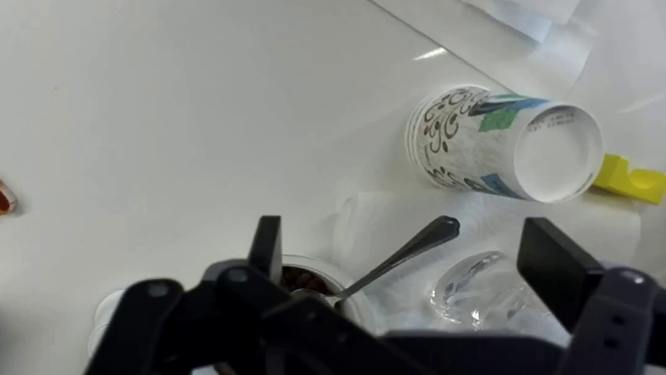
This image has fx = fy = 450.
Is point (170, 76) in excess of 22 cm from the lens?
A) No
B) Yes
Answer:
B) Yes
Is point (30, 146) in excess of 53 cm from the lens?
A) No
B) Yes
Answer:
A) No
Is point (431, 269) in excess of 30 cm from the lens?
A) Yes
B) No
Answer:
A) Yes
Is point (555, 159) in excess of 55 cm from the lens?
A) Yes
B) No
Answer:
B) No
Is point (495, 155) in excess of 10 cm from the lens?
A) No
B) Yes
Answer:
B) Yes
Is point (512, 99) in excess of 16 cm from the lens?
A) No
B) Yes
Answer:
B) Yes
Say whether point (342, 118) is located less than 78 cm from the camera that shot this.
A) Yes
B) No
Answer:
A) Yes
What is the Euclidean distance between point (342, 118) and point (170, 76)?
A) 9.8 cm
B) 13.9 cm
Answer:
B) 13.9 cm
